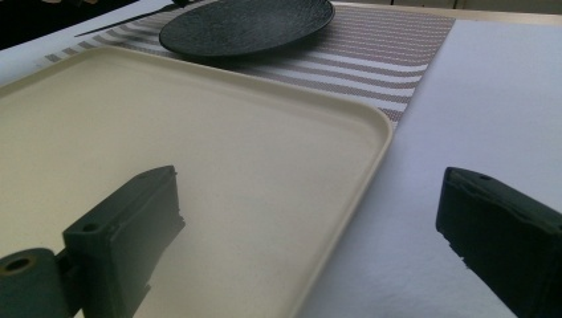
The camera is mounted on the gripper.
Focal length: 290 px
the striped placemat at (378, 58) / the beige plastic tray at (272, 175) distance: 0.17 meters
